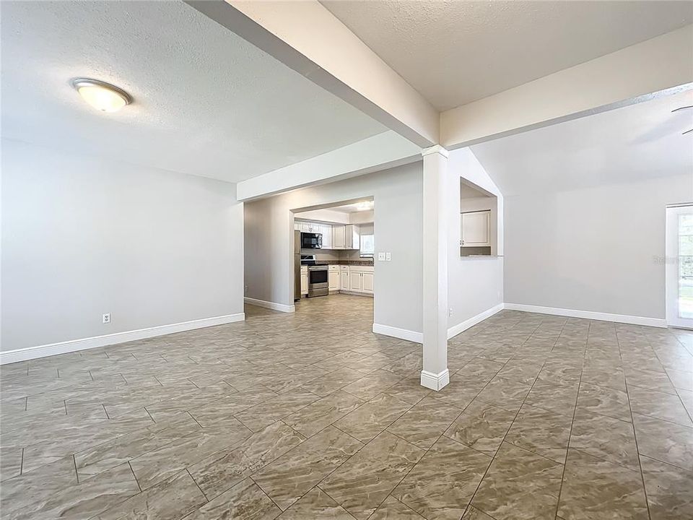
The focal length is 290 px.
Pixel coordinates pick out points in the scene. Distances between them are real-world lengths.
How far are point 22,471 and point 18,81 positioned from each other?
2.62 meters

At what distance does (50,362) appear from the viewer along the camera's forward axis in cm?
321

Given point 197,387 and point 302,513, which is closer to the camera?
point 302,513

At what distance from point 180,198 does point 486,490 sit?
5000mm

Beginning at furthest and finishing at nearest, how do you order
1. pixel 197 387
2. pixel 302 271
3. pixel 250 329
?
pixel 302 271, pixel 250 329, pixel 197 387

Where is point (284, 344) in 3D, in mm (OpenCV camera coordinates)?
(-819, 1127, 3855)

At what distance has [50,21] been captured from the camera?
1612 millimetres

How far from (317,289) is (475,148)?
5.19m

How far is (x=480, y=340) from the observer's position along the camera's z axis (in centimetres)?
399

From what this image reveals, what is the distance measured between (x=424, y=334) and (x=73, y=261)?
427 centimetres

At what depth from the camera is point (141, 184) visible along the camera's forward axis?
417 centimetres

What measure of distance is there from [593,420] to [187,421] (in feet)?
9.53

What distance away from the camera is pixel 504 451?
1.75m

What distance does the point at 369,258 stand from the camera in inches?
338

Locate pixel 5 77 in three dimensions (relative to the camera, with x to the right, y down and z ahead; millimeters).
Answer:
(-2466, -1319, 2100)

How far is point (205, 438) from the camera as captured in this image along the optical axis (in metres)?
1.89

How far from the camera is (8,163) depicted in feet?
10.5

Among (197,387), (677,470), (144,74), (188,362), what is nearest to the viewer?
(677,470)

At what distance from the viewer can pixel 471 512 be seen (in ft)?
4.37

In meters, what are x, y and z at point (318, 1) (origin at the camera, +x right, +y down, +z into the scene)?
(-0.14, -1.30, 1.46)

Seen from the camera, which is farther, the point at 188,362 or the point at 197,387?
the point at 188,362

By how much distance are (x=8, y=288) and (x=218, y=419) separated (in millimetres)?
3117
